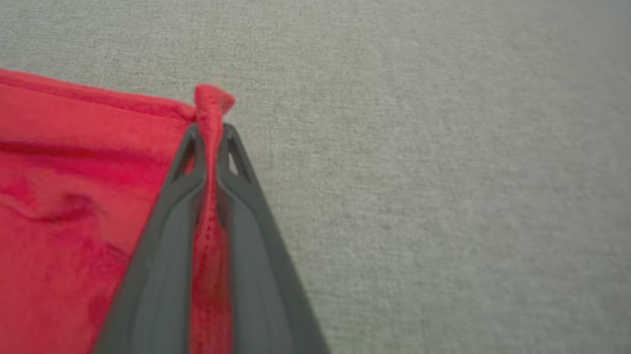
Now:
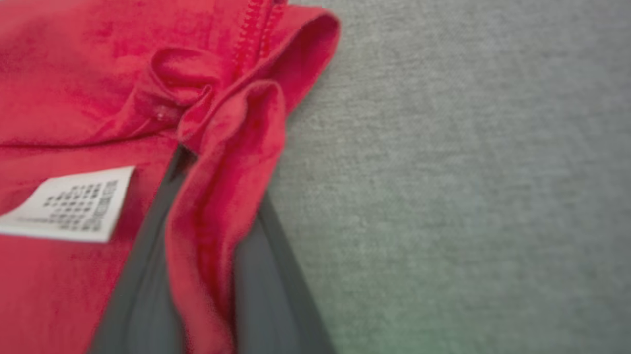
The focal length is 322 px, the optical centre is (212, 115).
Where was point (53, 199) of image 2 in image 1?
out of view
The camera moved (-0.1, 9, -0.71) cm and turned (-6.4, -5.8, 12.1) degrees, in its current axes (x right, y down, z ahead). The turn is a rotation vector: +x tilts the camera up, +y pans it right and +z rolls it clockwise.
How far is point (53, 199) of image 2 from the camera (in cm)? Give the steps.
Match in image 1: out of view, so can't triangulate
Depth ≈ 8.4 cm
